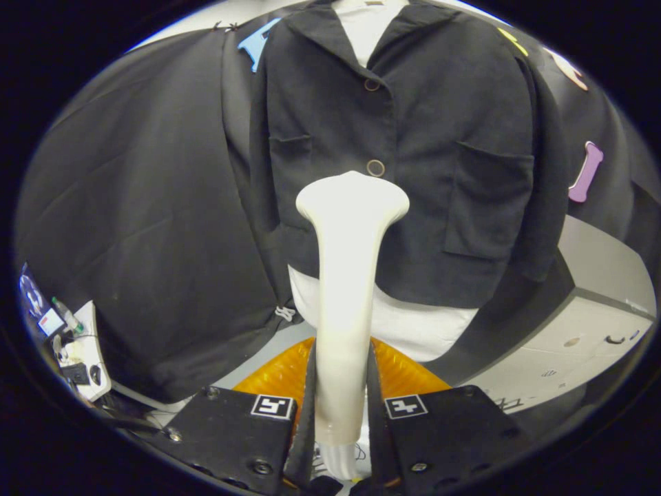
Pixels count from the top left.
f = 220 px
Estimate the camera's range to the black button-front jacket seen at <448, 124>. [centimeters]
~17.1 centimeters
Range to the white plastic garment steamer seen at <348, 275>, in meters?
~0.129 meters
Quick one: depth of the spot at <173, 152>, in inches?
~23.2 inches
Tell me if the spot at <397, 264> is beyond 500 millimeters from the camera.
no
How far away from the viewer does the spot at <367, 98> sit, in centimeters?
~19.3 centimeters
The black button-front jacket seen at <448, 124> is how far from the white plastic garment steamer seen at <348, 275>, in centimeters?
~20.5 centimeters
